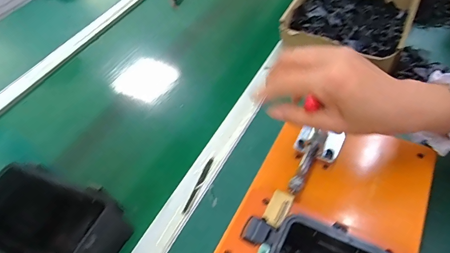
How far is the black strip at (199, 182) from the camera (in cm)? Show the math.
Edges: (212, 157), (184, 214)
True size ~ 9.2 cm
Size in the image = sqrt((212 - 184)**2 + (214 - 157)**2) = 64 px
Focal length ~ 320 px
Depth = focal length * true size / size in the image = 320 * 9.2 / 64 = 46.0 cm
